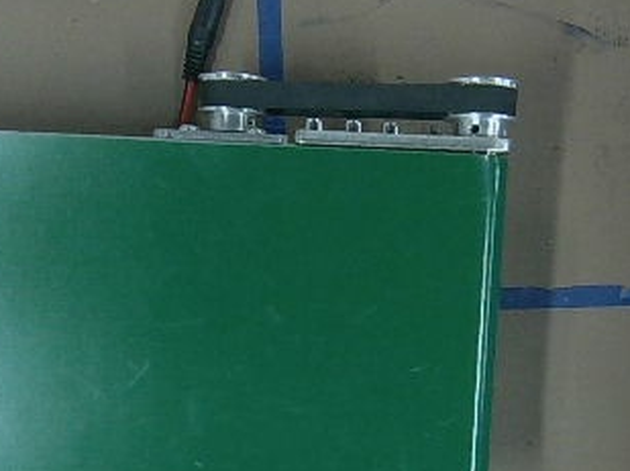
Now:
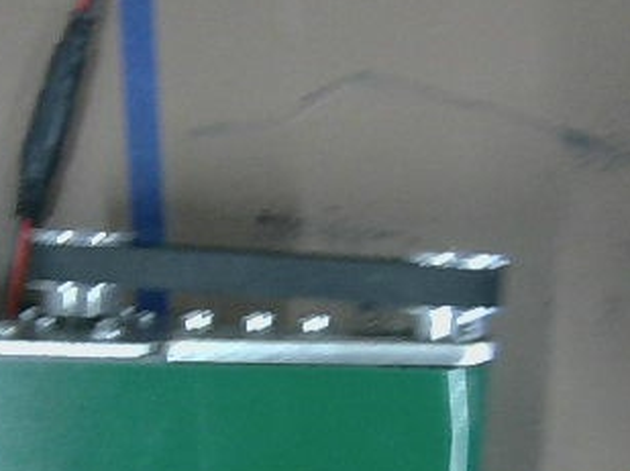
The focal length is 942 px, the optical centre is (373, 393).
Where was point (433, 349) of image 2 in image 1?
[471, 139]
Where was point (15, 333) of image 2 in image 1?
[195, 128]
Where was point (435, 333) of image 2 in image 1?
[472, 131]
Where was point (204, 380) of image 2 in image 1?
[318, 157]
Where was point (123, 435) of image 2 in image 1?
[265, 194]
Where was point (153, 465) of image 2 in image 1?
[284, 216]
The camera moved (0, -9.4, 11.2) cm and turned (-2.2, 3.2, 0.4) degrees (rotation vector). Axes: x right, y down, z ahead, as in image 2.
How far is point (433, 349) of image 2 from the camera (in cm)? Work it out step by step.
In image 1: (471, 139)
Lens distortion: small
Without the rotation = (471, 139) rotated by (2.2, -3.2, -0.4) degrees = (417, 100)
Shift in y = 100 − 349 = -249 px
Pixels from centre = 100 − 393 = -293 px
Depth = (focal length × move down − pixels from centre × move ahead) / shift = (942 × (-9.4) − (-293) × 11.2) / (-249) = (-8854.8 − (-3281.6)) / (-249) = -5573.2 / (-249) = 22.4 cm
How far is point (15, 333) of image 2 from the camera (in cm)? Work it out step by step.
In image 1: (195, 128)
Lens distortion: small
Without the rotation = (195, 128) rotated by (2.2, -3.2, -0.4) degrees = (135, 86)
Shift in y = 86 − 333 = -247 px
Pixels from centre = 86 − 393 = -307 px
Depth = (focal length × move down − pixels from centre × move ahead) / shift = (942 × (-9.4) − (-307) × 11.2) / (-247) = (-8854.8 − (-3438.4)) / (-247) = -5416.4 / (-247) = 21.9 cm
